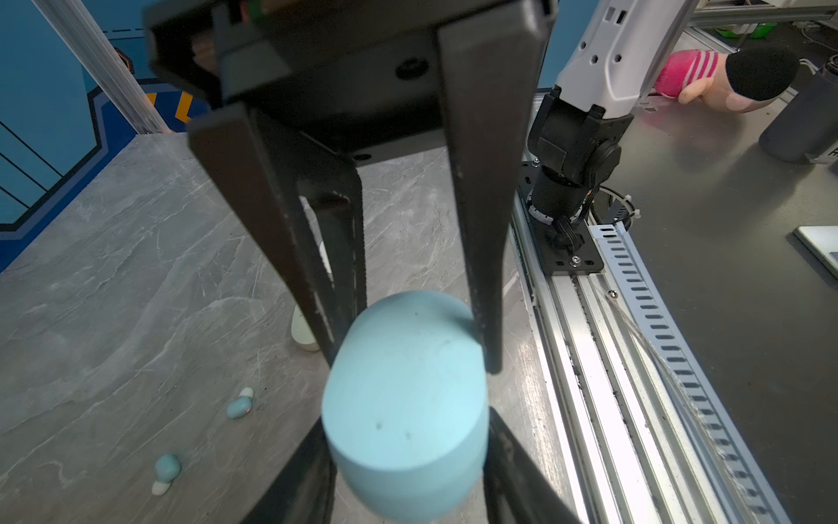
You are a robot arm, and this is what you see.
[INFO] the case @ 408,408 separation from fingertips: 31 mm
